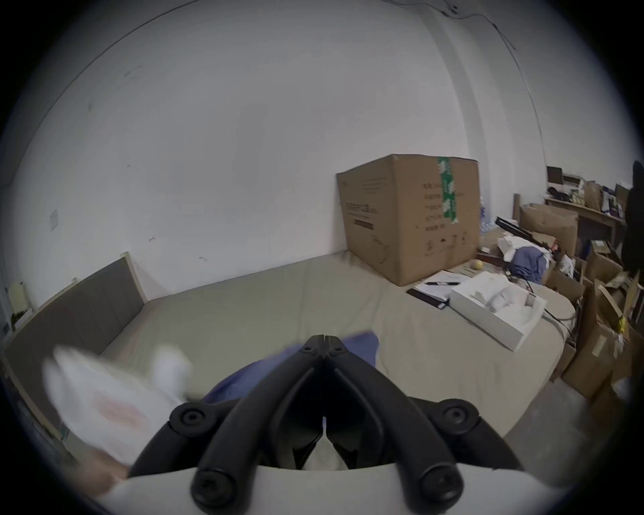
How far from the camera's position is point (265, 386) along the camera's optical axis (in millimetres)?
61

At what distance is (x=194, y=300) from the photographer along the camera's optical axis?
86.7 centimetres

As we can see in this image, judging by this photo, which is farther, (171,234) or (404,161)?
(171,234)

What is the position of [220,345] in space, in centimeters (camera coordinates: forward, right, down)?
(52.5, -33.0, 28.6)

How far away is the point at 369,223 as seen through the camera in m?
0.851

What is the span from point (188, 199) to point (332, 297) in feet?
3.273

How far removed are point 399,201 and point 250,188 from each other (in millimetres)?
820

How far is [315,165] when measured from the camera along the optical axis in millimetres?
1068

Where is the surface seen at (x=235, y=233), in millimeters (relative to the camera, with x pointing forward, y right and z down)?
(1059, -511, -144)

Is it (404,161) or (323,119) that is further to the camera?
(323,119)

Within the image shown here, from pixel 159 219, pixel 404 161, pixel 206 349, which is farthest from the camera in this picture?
pixel 159 219

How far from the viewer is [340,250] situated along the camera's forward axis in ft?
4.127

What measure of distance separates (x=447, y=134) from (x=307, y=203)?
54.97 inches

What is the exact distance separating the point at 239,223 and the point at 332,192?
1.947 ft

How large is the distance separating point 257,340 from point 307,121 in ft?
3.836

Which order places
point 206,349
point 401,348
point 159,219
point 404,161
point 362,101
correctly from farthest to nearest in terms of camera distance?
1. point 362,101
2. point 159,219
3. point 404,161
4. point 206,349
5. point 401,348

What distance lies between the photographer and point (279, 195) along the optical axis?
1.067 metres

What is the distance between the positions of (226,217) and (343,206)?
71.1cm

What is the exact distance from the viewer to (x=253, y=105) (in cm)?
85.7

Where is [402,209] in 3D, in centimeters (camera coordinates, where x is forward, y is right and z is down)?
(61.0, 28.0, -16.8)

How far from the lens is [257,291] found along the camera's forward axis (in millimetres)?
868

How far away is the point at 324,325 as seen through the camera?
1.866ft

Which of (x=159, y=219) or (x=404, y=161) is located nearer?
(x=404, y=161)
